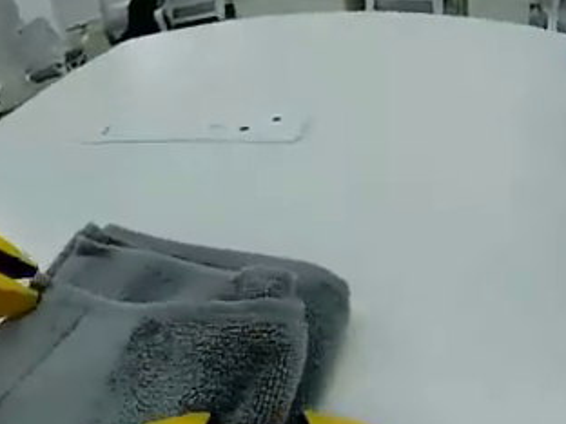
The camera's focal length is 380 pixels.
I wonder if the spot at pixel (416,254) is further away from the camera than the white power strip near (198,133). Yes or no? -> no
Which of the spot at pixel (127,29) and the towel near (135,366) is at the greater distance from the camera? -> the spot at pixel (127,29)
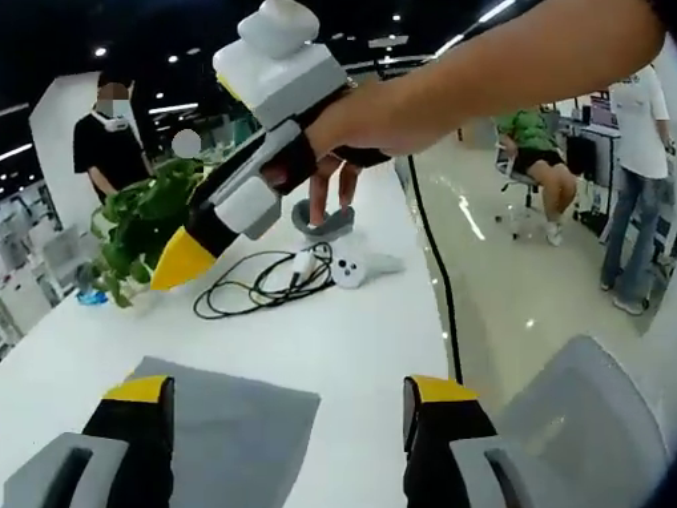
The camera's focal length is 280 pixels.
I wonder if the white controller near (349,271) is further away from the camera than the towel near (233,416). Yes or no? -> yes
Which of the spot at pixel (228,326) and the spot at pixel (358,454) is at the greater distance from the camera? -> the spot at pixel (228,326)
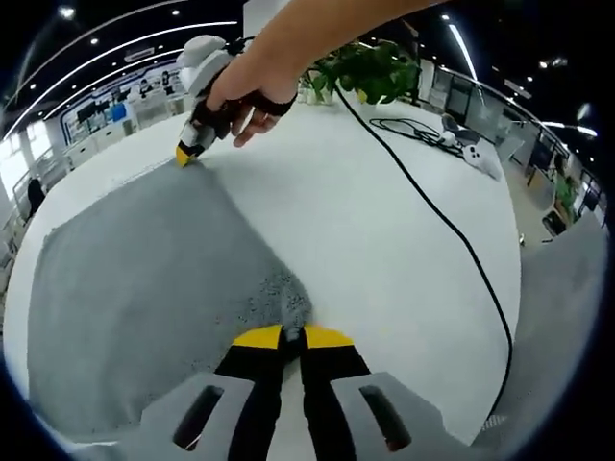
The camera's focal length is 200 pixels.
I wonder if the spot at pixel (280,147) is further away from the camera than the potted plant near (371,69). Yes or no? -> no
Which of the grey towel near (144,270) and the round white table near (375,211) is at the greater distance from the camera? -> the round white table
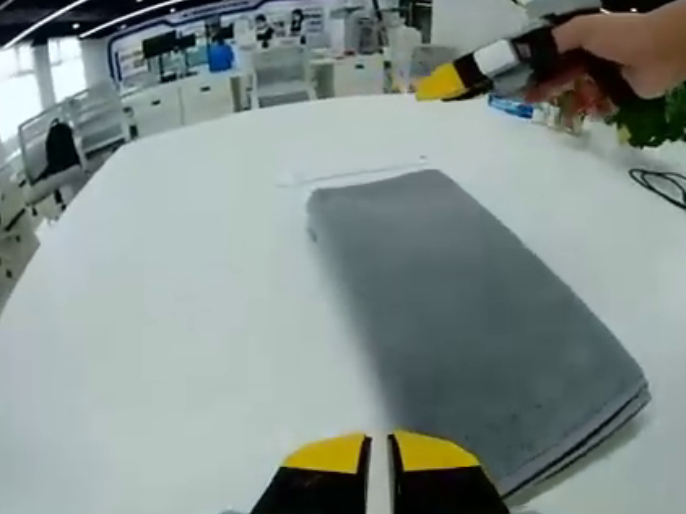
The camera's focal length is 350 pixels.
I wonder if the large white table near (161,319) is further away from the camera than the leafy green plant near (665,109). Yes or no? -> no
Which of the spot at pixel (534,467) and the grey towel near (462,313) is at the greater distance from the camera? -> the grey towel near (462,313)
